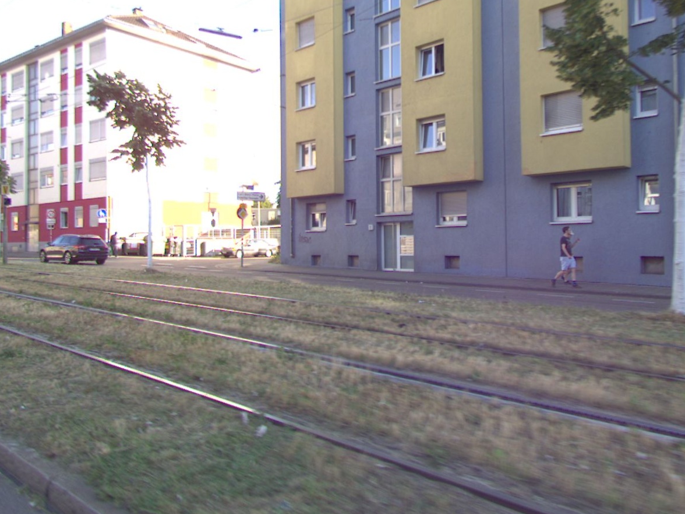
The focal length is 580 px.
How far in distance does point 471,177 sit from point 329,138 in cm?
772

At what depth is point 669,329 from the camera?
839 centimetres

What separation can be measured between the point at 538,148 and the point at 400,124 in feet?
22.6

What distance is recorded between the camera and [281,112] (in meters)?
28.9

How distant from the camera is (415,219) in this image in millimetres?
22898

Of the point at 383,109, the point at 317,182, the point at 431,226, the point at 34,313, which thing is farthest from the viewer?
the point at 317,182

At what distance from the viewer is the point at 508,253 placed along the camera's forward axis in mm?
19964

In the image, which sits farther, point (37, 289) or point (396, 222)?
point (396, 222)

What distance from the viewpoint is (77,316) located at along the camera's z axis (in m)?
9.33

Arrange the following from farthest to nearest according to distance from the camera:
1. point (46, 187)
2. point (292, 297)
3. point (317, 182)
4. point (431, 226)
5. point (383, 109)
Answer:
point (46, 187)
point (317, 182)
point (383, 109)
point (431, 226)
point (292, 297)

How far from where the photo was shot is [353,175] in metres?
25.3

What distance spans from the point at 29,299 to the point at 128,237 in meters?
32.2

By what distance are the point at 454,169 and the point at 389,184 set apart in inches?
155

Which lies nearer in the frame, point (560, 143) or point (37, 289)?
point (37, 289)

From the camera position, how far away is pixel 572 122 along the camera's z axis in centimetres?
1772

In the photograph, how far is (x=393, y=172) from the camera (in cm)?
2397

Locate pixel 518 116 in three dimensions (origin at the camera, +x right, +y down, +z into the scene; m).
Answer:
(6.08, -4.70, 19.50)

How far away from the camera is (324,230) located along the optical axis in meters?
27.1

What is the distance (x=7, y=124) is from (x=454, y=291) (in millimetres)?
47786

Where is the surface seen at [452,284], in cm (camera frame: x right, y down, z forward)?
(387, 92, 2016)

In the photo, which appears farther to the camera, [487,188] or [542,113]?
[487,188]

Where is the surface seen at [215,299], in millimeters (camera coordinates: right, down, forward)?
(-2550, 818, 12030)

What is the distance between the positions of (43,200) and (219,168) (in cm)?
1372
